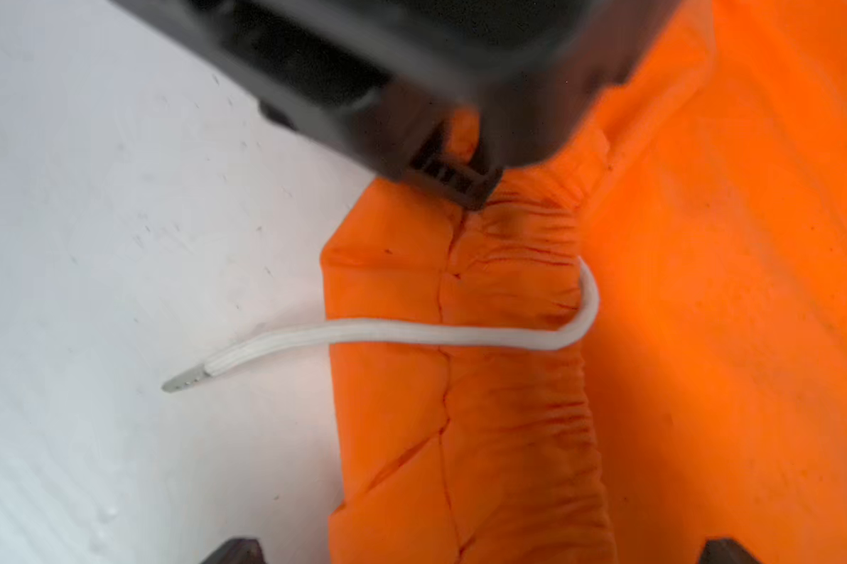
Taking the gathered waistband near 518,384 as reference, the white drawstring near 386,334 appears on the left side in the photo.
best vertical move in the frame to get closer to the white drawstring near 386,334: up
